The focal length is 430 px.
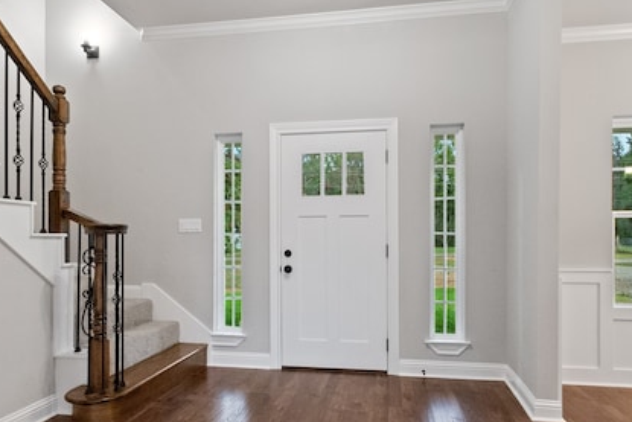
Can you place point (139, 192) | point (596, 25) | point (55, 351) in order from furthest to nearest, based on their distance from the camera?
point (139, 192) → point (596, 25) → point (55, 351)

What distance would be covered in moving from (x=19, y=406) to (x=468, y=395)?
9.56 ft

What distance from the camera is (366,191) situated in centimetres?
366

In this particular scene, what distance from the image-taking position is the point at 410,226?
3584 mm

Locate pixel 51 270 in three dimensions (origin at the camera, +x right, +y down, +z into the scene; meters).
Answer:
(-1.69, 0.38, 2.73)

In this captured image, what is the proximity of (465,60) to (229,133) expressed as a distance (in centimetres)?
209

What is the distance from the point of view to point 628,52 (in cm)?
340

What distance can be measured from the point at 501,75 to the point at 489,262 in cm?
152

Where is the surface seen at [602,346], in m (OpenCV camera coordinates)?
(2.21, 1.05, 3.25)

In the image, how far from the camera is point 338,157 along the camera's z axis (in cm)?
371

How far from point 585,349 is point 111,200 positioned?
167 inches

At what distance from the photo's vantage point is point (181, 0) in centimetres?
358

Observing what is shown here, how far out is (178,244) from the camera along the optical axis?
3.91 meters

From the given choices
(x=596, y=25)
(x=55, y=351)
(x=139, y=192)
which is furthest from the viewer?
(x=139, y=192)

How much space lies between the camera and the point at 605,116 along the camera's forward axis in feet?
11.1

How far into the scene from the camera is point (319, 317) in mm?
3663

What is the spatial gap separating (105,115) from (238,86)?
1299mm

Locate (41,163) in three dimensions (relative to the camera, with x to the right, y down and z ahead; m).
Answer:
(-1.86, -0.31, 2.97)

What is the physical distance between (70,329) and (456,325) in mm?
2910

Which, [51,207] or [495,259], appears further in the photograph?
[495,259]

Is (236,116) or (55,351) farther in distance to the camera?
(236,116)

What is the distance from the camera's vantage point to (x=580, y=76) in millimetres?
3432

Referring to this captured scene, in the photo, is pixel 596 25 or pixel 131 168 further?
pixel 131 168
